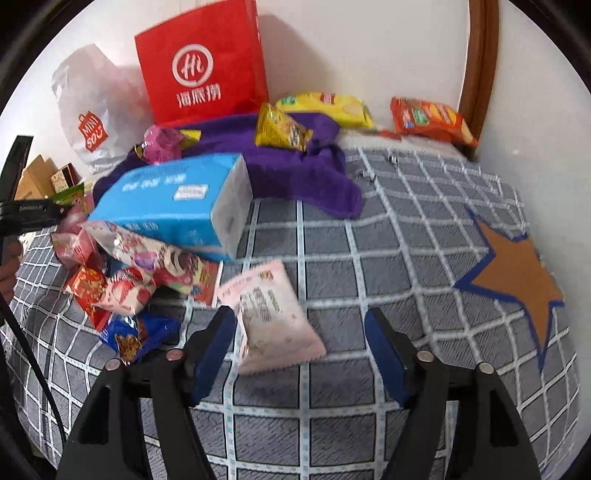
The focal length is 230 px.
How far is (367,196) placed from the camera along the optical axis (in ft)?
0.725

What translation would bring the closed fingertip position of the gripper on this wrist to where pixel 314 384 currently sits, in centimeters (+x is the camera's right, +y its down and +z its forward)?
(0.7, 3.9, -1.5)

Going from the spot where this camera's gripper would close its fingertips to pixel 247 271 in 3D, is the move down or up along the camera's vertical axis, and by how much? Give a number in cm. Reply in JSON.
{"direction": "up", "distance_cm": 2.1}

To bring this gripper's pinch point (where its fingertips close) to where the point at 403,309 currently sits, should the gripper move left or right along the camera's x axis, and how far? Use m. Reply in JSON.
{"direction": "right", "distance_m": 0.071}

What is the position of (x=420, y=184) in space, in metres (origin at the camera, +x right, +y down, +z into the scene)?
(0.144, -0.080, 0.238)

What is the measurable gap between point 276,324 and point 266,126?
26.1cm

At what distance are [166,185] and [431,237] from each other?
0.234m

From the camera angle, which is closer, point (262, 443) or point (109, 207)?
point (262, 443)

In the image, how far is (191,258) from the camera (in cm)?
15.7

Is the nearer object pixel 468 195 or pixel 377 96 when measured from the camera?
pixel 468 195

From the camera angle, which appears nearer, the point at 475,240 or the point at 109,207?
the point at 109,207

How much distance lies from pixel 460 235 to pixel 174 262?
0.251 m

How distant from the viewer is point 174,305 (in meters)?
0.154

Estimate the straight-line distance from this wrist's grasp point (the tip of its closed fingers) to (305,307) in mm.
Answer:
23

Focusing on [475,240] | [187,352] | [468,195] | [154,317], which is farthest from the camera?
[468,195]

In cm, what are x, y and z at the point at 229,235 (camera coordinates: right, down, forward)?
(-5.4, -1.2, 16.7)

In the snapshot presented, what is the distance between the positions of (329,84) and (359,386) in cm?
51.2

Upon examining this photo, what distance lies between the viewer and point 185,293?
0.151m

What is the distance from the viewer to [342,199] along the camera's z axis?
20.6 centimetres

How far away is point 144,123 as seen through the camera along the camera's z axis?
345 millimetres

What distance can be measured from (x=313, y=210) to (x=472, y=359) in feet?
0.610

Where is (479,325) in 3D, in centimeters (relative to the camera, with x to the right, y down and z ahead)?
(13.4, 5.6, 12.4)

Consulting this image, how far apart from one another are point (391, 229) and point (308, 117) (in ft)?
0.832

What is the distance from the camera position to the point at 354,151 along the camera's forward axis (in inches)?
11.19

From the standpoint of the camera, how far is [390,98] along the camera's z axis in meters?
0.394

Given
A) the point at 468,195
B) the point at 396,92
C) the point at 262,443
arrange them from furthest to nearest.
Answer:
the point at 396,92 > the point at 468,195 > the point at 262,443

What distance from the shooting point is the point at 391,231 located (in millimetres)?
188
